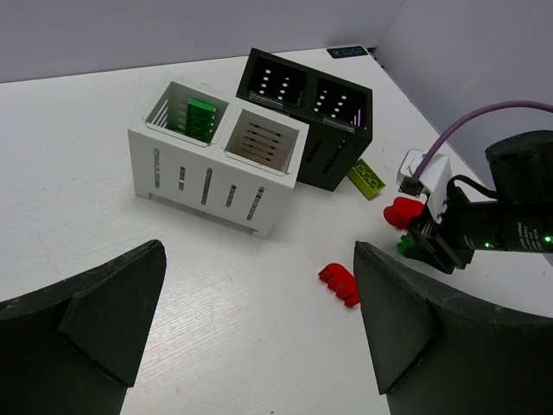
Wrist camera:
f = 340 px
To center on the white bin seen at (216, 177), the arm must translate left.
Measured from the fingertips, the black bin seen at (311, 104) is 13.7 inches away.
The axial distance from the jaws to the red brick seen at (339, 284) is 5.0 inches.
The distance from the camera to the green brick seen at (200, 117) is 16.7 inches.
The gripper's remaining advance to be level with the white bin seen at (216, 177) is 7.6 inches.
